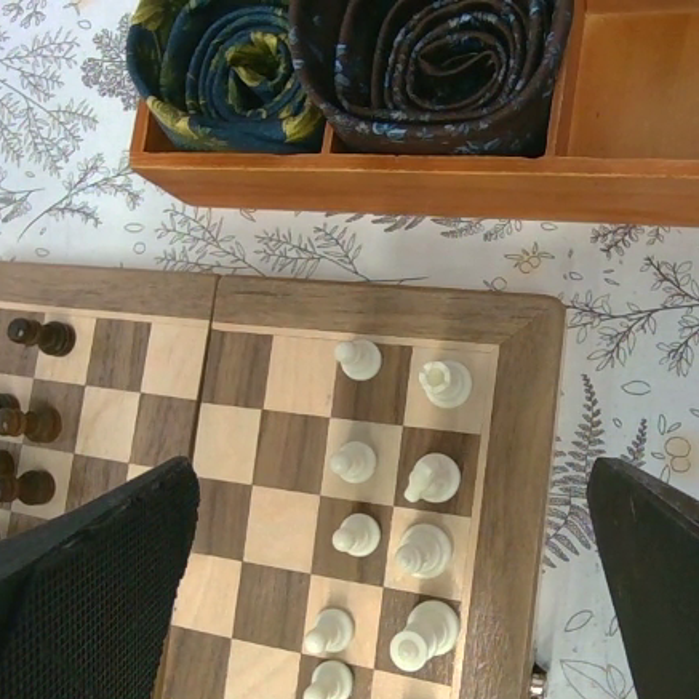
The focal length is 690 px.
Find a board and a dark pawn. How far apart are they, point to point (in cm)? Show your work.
Board: at (215, 384), depth ≈ 28.7 cm
Dark pawn: at (50, 336), depth ≈ 30.5 cm
Offset in the image plane ≈ 8.1 cm
Depth offset = 30.5 - 28.7 = 1.8 cm
Distance = √(offset in the image plane² + depth offset²) = √(8.1² + 1.8²) = 8.3 cm
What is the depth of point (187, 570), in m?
0.282
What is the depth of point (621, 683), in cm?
25.7
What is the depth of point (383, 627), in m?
0.258
